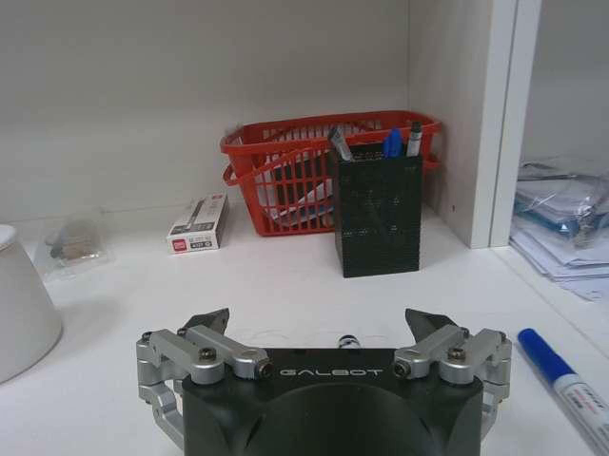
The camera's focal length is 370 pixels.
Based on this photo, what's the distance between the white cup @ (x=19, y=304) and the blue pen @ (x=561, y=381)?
35.6 centimeters
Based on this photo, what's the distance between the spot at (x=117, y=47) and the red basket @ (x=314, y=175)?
34.9 centimeters
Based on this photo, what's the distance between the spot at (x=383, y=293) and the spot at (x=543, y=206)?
19.0 centimeters
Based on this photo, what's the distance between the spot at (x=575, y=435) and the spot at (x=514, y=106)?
25.5 centimeters
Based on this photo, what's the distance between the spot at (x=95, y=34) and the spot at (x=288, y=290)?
45.3 centimeters
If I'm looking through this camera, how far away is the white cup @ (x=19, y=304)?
26.8 centimeters
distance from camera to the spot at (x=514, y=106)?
32.2 centimeters
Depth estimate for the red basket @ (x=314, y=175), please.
40.7 centimeters
